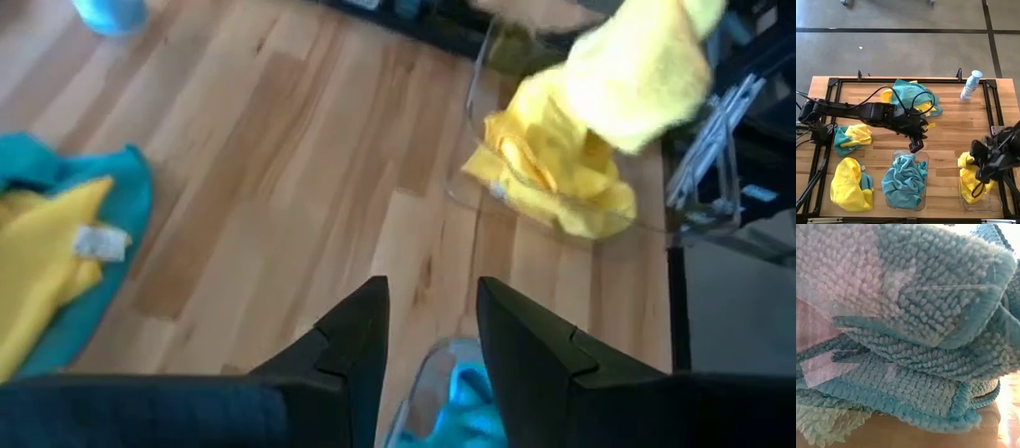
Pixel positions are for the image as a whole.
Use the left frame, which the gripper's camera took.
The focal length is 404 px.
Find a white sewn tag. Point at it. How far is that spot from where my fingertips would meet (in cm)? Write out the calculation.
Where the fingertips would meet: pixel (438, 297), depth ≈ 11.0 cm
White sewn tag: pixel (100, 244), depth ≈ 28.5 cm
Forward = object depth − fingertip depth = 28.5 − 11.0 = 17.5 cm
Right of the fingertips ≈ -22.5 cm
Down from the fingertips ≈ -0.7 cm
Straight-line distance = √(forward² + right² + down²) = √(17.5² + (-22.5)² + (-0.7)²) = 28.5 cm
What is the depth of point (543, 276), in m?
0.400
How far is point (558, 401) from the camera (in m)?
0.064
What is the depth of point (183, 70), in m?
0.392
